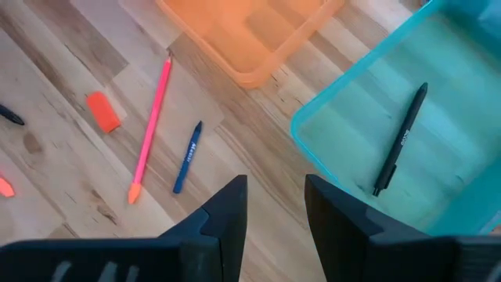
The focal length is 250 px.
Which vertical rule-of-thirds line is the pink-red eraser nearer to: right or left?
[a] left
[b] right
a
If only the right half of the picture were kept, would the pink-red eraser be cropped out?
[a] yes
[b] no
a
